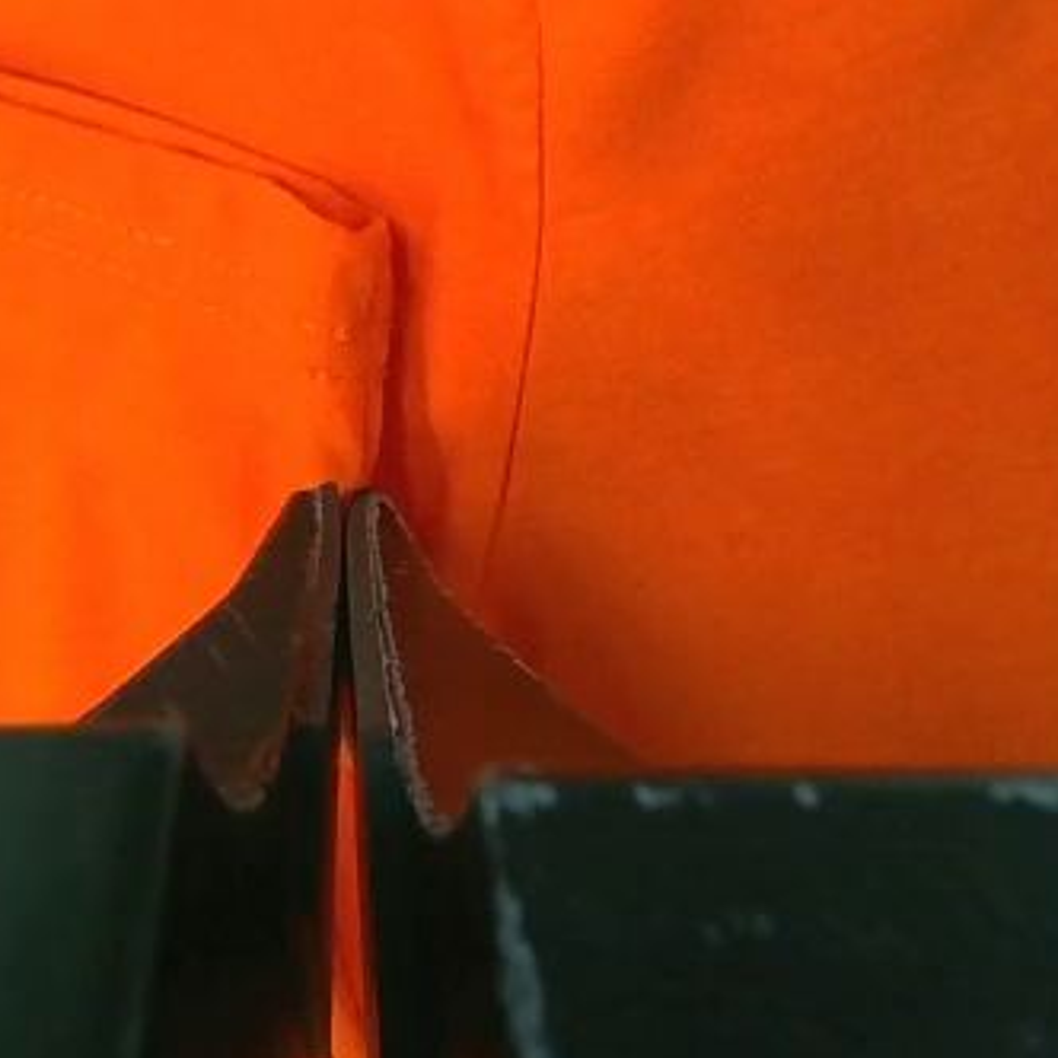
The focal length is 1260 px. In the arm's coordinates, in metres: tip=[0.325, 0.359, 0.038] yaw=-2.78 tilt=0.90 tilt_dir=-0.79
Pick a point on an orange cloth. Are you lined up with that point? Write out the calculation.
Orange cloth: pixel (575, 68)
Going straight down, the gripper lands at: (403, 501)
Gap right in the picture ≈ 0.023 m
Gap up in the picture ≈ 0.053 m
Picture right, in the arm's axes = (cos(yaw), sin(yaw)) = (cos(-2.78), sin(-2.78)) = (-0.935, -0.354)
Picture up, in the arm's axes = (-sin(yaw), cos(yaw)) = (0.354, -0.935)
Move = gap right * picture right + gap up * picture up = 0.023 * (-0.935, -0.354) + 0.053 * (0.354, -0.935) = (-0.003, -0.058) m
Goal = tip + move = (0.325, 0.359) + (-0.003, -0.058) = (0.322, 0.301) m
Distance to move = sqrt((-0.003)^2 + (-0.058)^2) = 0.058 m
Lined up (within 0.02 m)? 0.058 >= 0.02, so no
